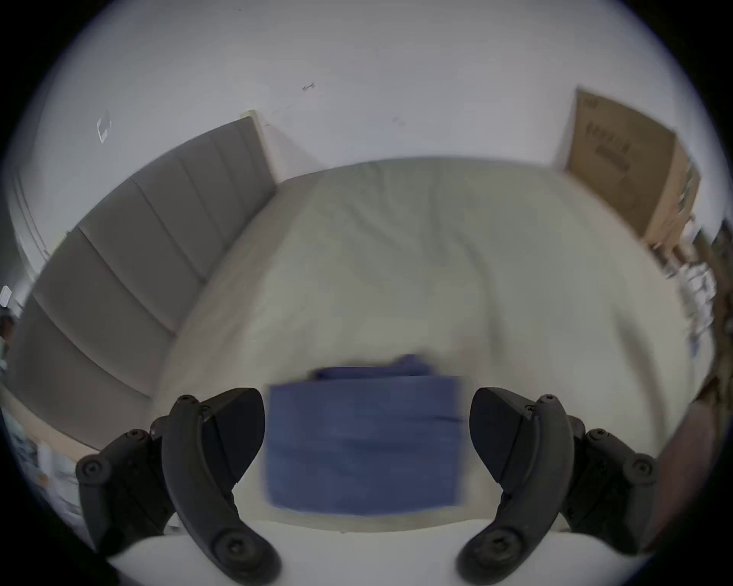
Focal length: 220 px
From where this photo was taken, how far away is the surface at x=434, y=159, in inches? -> about 32.6 inches
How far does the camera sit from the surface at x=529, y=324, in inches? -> about 11.8 inches
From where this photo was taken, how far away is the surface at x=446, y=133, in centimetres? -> about 72.8 centimetres
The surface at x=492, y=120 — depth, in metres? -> about 0.638 metres
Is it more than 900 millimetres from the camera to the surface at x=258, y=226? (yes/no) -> no
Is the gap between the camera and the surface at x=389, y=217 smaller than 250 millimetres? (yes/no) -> no
